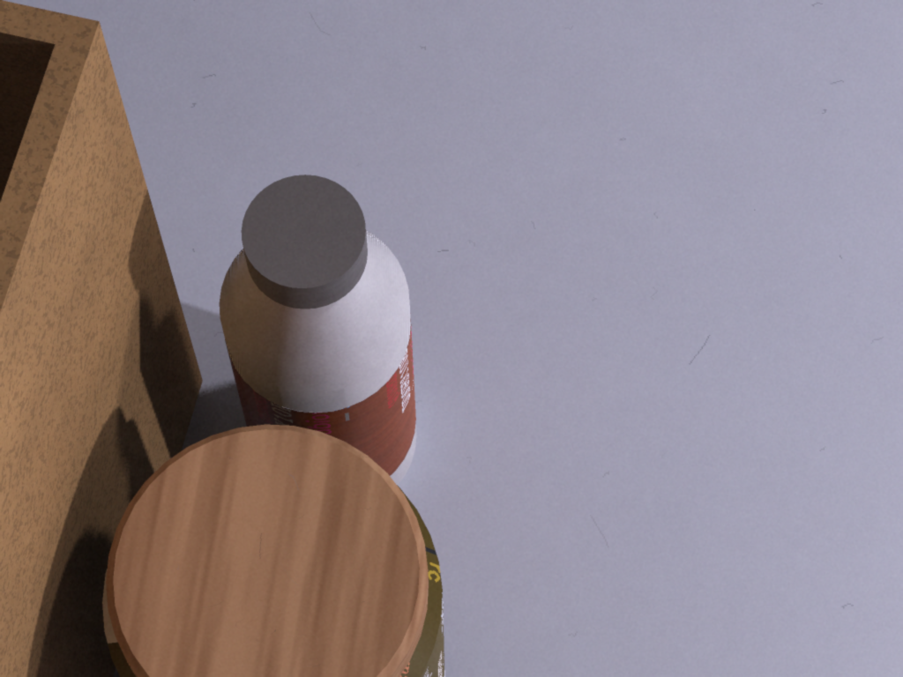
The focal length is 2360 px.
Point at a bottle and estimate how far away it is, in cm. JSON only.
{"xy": [321, 322], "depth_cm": 58.3}
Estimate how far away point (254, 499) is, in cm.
57.4
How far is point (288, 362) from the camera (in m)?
0.594
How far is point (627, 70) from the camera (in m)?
0.752
